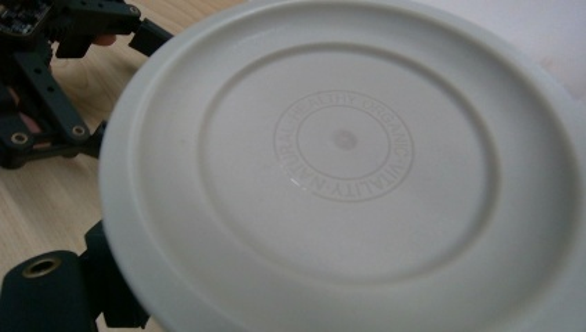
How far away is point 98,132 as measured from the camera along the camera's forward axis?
0.155 metres

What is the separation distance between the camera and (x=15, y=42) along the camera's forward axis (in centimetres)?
14.3

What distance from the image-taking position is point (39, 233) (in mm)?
163

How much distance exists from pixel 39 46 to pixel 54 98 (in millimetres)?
34

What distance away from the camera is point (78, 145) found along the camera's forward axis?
0.145 metres

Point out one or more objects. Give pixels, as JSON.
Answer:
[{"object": "round white lid", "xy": [346, 172]}]

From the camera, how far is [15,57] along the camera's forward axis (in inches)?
5.60

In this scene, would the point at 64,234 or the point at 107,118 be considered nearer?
the point at 64,234

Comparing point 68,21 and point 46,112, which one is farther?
point 68,21

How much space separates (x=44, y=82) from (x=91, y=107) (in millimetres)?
77

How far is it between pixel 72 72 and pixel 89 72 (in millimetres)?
13

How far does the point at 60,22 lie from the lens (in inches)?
6.59

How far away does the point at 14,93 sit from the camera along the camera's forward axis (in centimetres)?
14.1

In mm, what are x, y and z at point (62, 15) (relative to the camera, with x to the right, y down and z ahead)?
(-129, -84, 168)

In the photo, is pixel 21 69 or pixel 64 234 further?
pixel 64 234

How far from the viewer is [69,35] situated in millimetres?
181

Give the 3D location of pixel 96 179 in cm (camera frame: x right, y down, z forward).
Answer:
(-12.1, 0.8, 18.4)

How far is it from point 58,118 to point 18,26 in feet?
0.162
